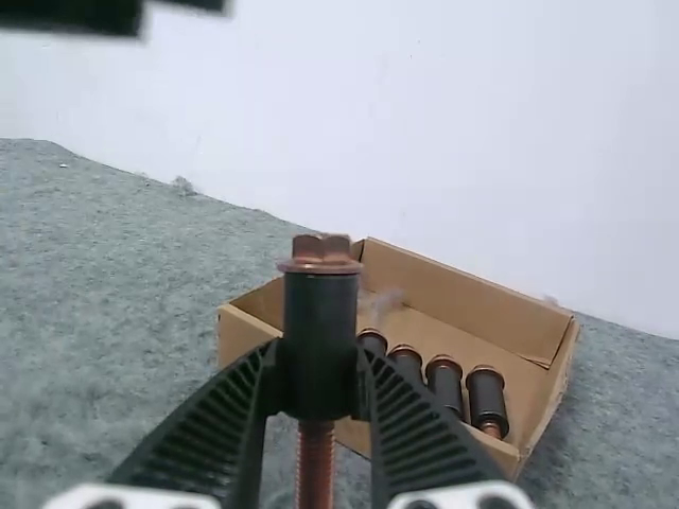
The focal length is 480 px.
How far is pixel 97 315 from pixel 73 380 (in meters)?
0.066

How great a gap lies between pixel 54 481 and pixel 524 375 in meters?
0.270

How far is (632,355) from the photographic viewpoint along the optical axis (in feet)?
1.210

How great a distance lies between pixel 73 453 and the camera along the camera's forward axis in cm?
21.0

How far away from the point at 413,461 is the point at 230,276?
327 mm

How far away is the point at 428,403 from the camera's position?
0.325 ft

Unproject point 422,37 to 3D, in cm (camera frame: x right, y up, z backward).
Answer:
(6.6, 19.6, -43.2)

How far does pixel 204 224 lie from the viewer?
495mm

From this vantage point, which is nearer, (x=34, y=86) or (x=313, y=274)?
(x=313, y=274)

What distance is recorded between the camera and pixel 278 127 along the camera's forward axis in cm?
52.3

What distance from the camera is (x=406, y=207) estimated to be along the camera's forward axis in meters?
0.491

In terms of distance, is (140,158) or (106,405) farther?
(140,158)

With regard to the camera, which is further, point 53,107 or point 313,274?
point 53,107

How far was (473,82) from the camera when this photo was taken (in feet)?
1.398

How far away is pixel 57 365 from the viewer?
0.854 ft

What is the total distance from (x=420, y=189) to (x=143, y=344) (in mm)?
297

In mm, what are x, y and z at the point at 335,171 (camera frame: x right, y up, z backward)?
(-15, 90, -511)

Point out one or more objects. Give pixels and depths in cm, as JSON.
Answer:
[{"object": "sleeve", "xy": [318, 329], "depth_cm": 11.8}]
